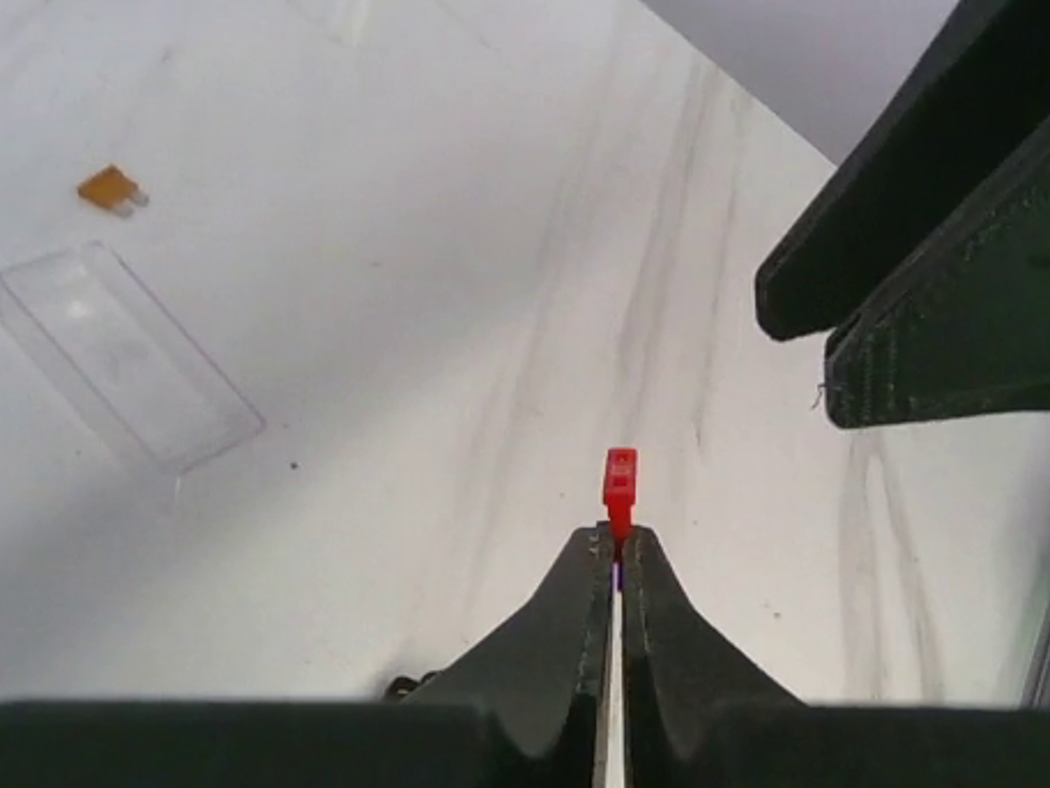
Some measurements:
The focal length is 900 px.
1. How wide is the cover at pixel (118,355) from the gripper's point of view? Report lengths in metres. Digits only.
0.048
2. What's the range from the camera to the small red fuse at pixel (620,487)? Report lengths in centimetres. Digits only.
14.4
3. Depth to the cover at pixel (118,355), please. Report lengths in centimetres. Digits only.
31.0
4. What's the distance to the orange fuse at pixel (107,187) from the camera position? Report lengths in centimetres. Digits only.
34.7
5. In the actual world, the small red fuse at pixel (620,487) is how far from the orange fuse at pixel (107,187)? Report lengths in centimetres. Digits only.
30.3
